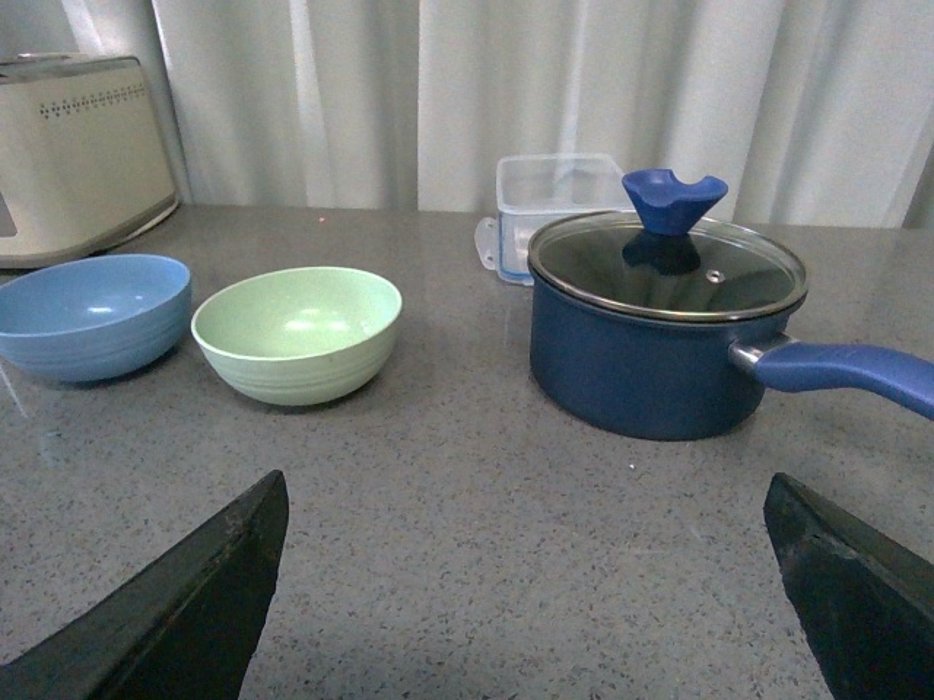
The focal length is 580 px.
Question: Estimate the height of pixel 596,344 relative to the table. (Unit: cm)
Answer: 6.1

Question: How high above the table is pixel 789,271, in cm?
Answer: 9.0

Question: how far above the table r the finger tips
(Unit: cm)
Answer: 14.9

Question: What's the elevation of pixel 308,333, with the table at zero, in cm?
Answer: 1.6

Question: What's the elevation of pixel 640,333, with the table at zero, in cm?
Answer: 7.5

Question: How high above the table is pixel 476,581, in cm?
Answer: 0.0

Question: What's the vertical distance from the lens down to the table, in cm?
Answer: 22.0

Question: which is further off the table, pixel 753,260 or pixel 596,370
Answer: pixel 753,260

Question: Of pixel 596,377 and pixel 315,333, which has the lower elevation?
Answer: pixel 315,333

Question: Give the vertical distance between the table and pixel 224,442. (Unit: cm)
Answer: 0.0

